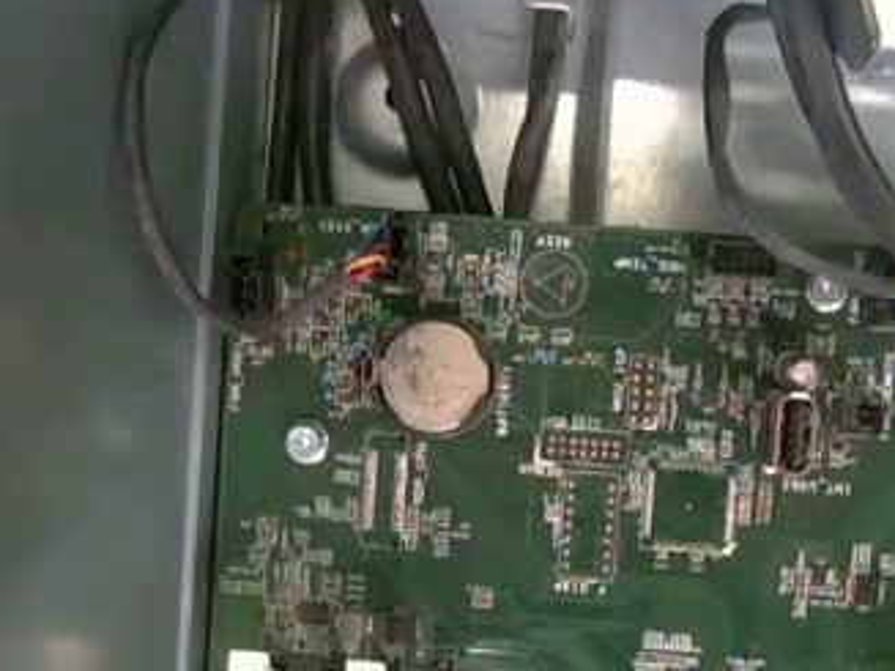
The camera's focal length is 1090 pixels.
[request] Which vertical edge of the picture, left or right, is furthest from the green motherboard located at (836, 565)?
[reply] Left
[request] Which side of the green motherboard located at (836, 565) do I nudge, right or left, so it ends up closer to the middle of the image?
[reply] Right
